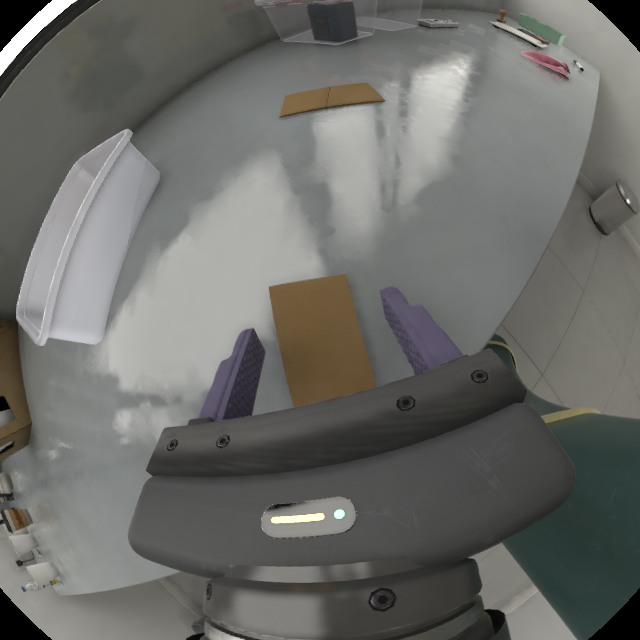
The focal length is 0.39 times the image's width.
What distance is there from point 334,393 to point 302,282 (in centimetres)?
8.2

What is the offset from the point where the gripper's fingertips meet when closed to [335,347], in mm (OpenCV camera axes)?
(11, 17, 16)

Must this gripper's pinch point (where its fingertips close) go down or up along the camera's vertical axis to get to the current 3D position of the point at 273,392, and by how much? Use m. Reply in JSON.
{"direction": "down", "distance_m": 0.050}

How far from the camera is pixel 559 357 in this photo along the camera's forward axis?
2.713 ft

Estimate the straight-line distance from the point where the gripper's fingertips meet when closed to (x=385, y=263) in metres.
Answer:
0.069

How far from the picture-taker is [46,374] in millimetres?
240

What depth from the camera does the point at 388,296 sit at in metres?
0.133

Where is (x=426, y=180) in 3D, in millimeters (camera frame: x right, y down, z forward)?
(94, -123, 184)

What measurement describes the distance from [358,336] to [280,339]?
5.5cm

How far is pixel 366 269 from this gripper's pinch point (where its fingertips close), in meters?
0.057

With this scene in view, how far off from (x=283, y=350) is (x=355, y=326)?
53mm

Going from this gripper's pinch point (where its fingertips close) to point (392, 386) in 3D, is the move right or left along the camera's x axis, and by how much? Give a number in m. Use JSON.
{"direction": "right", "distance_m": 0.019}

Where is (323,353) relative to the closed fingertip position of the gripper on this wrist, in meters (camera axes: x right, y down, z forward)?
(0.003, 0.021, 0.017)

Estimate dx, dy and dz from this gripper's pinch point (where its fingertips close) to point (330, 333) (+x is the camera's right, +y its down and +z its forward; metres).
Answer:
(0.007, 0.008, 0.018)

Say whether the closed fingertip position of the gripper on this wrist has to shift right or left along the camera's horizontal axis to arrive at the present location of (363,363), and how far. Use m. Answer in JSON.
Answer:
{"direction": "right", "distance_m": 0.029}

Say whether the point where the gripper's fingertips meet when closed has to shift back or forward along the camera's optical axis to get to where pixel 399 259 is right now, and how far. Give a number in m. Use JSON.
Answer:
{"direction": "forward", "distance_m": 0.023}

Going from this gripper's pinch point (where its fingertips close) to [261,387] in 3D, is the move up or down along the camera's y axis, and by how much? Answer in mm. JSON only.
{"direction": "down", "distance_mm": 48}

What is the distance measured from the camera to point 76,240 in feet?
0.513

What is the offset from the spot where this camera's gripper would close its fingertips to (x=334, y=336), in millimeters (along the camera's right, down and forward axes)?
(10, 10, 18)

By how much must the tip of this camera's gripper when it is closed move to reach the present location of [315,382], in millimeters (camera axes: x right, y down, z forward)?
(-3, 41, 14)
